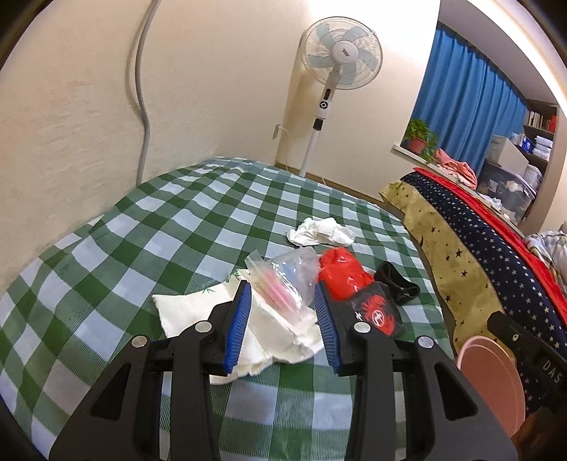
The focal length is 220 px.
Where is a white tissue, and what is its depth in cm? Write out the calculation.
Location: (314, 231)
Endpoints: (320, 243), (321, 219)
Size in pixels = √((321 − 320)² + (243 − 219)²) = 24 px
Actual size ≈ 3.3 cm
Depth = focal length × actual size ÷ size in pixels = 220 × 3.3 ÷ 24 = 30.2 cm
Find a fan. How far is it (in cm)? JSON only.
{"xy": [341, 51], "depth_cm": 77.1}
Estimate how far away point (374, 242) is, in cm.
34.5
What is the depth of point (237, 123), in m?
0.589
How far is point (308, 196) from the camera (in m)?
0.424
